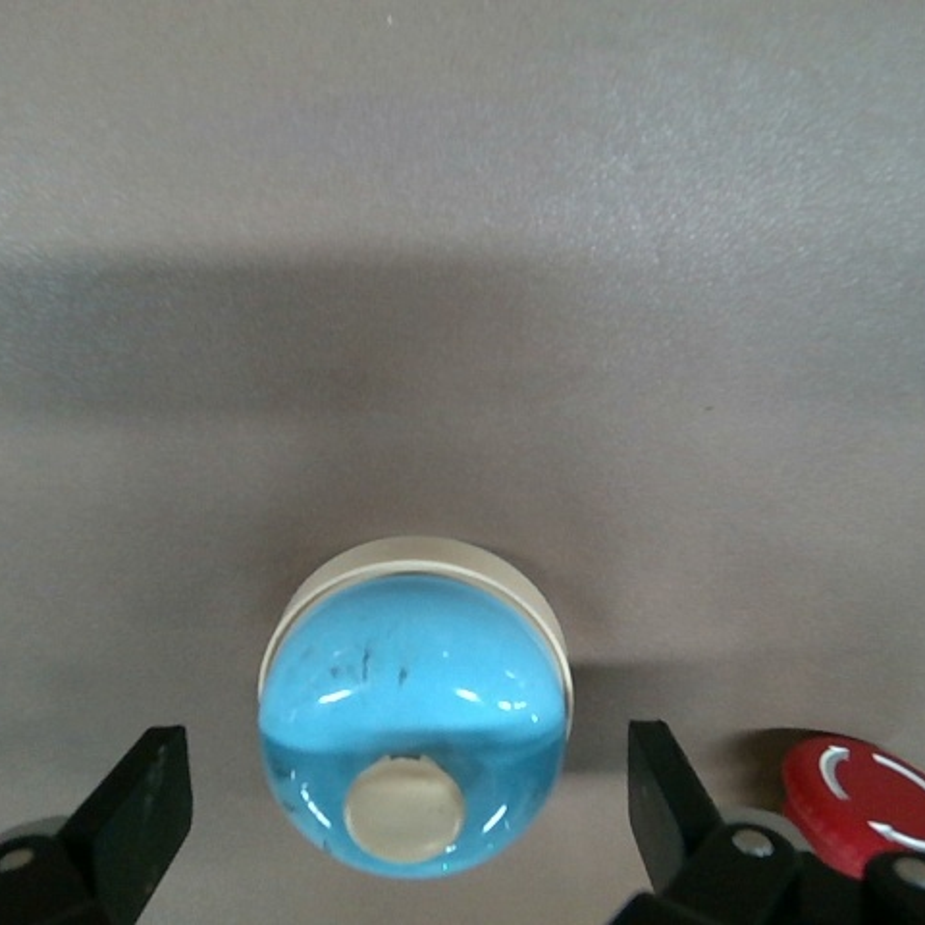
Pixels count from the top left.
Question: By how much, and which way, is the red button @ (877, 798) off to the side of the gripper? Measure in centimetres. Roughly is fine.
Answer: Approximately 9cm to the right.

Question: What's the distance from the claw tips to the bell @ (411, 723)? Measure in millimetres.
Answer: About 44mm.

